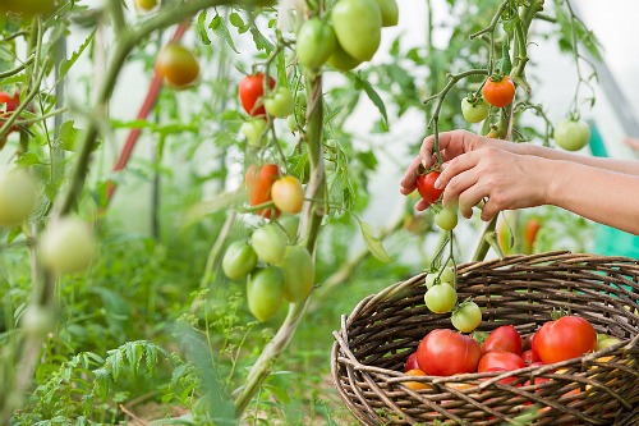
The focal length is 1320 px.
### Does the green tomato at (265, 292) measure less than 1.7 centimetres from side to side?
no

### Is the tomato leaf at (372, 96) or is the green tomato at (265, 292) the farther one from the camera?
The tomato leaf.

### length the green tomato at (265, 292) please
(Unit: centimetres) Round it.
Maybe 6 centimetres.

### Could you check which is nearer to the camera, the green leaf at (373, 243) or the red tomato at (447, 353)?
That would be the green leaf.

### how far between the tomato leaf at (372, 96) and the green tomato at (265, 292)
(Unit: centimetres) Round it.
Roughly 42 centimetres.

